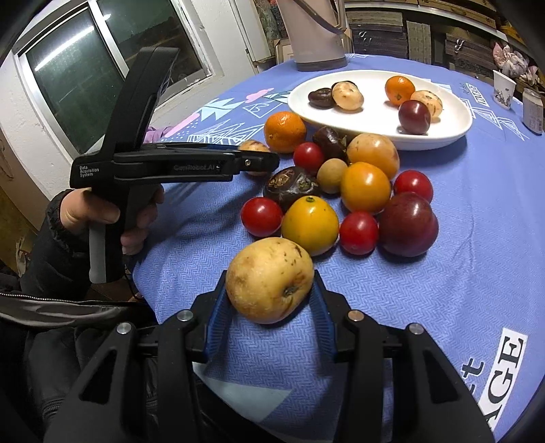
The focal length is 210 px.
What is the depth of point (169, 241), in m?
0.191
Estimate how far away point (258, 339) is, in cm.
11.2
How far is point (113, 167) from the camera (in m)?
0.105
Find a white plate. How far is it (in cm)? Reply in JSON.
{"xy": [377, 117], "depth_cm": 21.7}
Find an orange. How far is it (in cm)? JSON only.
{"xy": [284, 130], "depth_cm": 20.0}
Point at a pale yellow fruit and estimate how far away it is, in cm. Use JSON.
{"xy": [269, 277], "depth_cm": 8.9}
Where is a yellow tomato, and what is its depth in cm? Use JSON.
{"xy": [311, 222], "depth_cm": 12.1}
